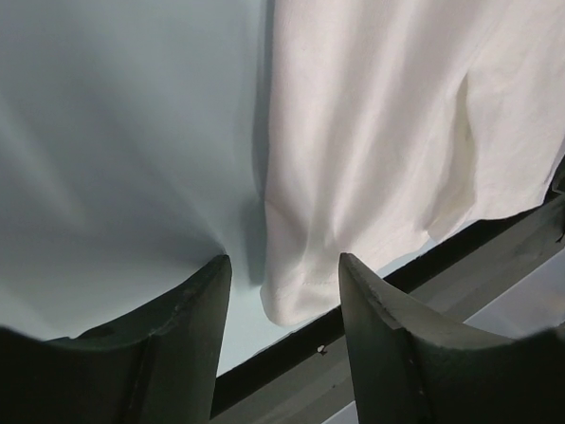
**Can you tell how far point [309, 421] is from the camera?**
29.2 centimeters from the camera.

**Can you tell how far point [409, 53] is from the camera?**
12.9 centimeters from the camera.

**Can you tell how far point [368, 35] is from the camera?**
11.6 centimeters from the camera.

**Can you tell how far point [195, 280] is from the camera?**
11.1 centimeters from the camera.

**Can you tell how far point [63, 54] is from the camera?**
8.2 centimeters from the camera.

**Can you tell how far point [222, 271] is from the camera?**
12.9 centimeters from the camera.

